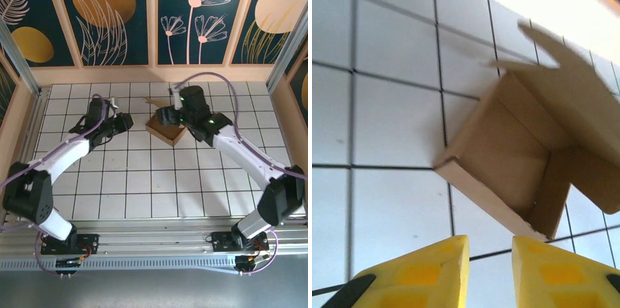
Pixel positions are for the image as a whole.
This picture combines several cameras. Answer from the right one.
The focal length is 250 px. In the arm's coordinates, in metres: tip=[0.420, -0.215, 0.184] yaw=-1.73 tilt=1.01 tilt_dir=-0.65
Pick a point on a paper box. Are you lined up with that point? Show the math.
Paper box: at (507, 154)
Where the gripper would land, going straight down: (371, 252)
Error right in the picture: about 0.155 m
Error up in the picture: about 0.128 m
Picture right, in the arm's axes = (cos(yaw), sin(yaw)) = (cos(-1.73), sin(-1.73)) = (-0.159, -0.987)
Picture up, in the arm's axes = (-sin(yaw), cos(yaw)) = (0.987, -0.159)
Move = error right * picture right + error up * picture up = 0.155 * (-0.159, -0.987) + 0.128 * (0.987, -0.159) = (0.102, -0.173) m
Goal = tip + move = (0.420, -0.215) + (0.102, -0.173) = (0.522, -0.388) m
Length of the move = sqrt(0.102^2 + (-0.173)^2) = 0.201 m
Lined up (within 0.02 m)? 0.201 >= 0.02, so no
